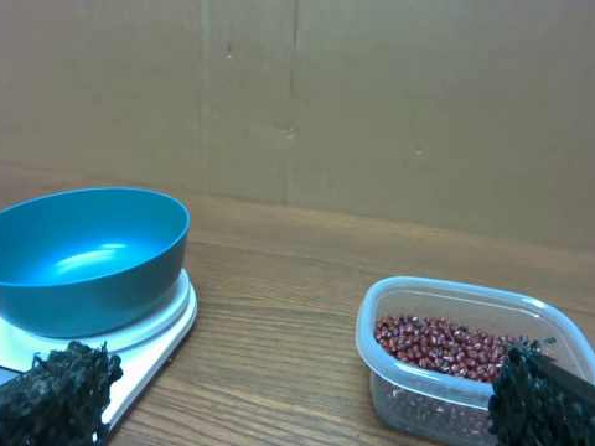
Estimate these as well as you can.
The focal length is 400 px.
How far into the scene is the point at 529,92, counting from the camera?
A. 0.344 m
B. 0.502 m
B
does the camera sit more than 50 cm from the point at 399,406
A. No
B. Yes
A
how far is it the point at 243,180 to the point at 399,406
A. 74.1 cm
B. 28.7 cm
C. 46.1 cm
C
